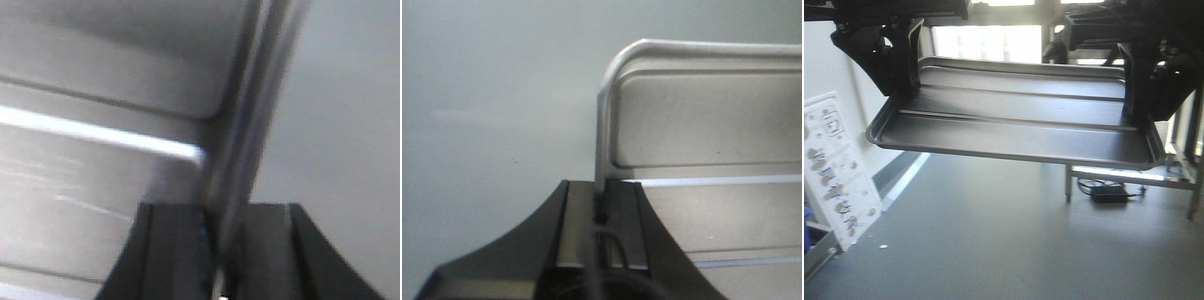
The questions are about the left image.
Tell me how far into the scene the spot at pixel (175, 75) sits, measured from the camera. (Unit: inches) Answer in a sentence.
The camera sees the spot at pixel (175, 75) at a depth of 4.5 inches.
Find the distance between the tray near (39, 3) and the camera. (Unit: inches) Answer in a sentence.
Relative to the camera, the tray near (39, 3) sits at a depth of 4.3 inches.
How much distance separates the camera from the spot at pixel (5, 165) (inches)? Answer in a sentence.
The camera's distance to the spot at pixel (5, 165) comes out to 5.0 inches.
